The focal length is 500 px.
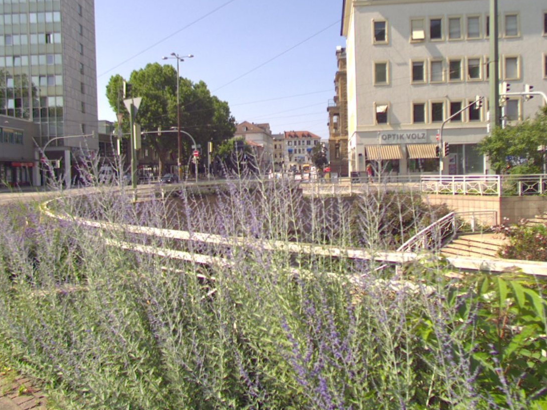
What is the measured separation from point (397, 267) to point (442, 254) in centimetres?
185

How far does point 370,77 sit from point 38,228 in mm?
43810

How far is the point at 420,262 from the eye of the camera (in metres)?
20.7

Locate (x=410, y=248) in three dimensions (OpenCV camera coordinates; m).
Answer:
(5.43, 1.69, 20.58)

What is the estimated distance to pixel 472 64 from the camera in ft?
149

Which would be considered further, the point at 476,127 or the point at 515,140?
the point at 476,127

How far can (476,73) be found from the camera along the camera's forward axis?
46.1m

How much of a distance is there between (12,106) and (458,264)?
206 feet

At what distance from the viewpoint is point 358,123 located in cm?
4580

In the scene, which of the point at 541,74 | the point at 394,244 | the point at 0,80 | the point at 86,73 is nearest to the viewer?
the point at 394,244

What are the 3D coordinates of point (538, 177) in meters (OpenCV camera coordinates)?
(11.28, -1.17, 22.24)

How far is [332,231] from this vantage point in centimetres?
2420

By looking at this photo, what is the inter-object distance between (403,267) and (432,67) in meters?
30.5

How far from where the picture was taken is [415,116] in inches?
1806

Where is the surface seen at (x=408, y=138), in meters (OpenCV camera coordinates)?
(12.09, -5.91, 45.63)

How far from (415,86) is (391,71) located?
253cm

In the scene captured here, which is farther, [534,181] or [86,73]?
[86,73]

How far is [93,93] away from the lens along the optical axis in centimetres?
7449

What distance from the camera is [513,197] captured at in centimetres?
2204

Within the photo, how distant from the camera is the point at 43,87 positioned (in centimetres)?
6398

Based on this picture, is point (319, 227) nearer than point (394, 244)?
No

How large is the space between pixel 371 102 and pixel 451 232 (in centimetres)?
2597

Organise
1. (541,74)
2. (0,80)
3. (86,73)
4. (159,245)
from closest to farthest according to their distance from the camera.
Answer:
(159,245) < (541,74) < (0,80) < (86,73)
